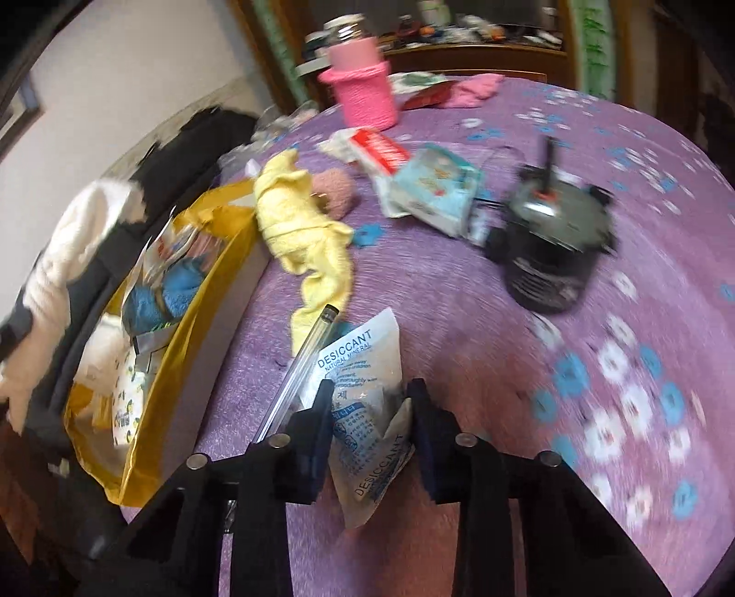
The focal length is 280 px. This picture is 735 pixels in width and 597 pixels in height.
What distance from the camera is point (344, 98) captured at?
0.301 meters

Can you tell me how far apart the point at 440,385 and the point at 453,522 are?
0.067 meters

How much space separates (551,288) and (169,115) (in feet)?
5.613

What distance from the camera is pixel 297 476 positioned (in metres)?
0.070

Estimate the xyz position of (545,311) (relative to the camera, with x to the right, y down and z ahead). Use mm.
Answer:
(94, -1, 134)

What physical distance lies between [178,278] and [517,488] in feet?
0.778

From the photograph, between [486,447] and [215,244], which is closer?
[486,447]

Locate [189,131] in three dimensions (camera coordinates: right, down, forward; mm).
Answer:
(-869, -870, 922)

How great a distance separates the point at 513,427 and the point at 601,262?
13.0 centimetres

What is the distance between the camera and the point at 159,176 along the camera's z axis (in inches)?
33.19

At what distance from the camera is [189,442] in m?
0.142

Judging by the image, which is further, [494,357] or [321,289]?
[321,289]

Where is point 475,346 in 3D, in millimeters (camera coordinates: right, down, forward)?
(54, 17, 139)

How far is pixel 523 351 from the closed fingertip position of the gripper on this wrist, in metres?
0.079

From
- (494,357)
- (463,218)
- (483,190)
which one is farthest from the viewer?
(483,190)

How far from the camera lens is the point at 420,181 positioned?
0.169 metres

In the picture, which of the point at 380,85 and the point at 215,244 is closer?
the point at 215,244

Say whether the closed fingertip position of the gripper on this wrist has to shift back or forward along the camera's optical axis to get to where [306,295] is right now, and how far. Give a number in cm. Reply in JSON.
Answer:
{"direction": "forward", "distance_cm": 5.0}

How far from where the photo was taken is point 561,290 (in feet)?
0.389

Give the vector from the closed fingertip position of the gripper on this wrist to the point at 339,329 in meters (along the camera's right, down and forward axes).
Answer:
(-0.020, -0.027, 0.037)

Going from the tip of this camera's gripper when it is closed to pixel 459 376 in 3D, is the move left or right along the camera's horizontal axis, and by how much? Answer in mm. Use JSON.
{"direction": "right", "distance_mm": 42}

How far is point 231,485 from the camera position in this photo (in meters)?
0.064

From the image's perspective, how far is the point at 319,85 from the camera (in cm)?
106.5

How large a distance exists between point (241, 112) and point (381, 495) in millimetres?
1635

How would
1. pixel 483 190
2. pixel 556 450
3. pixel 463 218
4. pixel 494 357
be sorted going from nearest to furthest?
1. pixel 556 450
2. pixel 494 357
3. pixel 463 218
4. pixel 483 190

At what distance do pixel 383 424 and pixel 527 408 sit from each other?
0.226 ft

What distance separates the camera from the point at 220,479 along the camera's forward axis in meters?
0.064
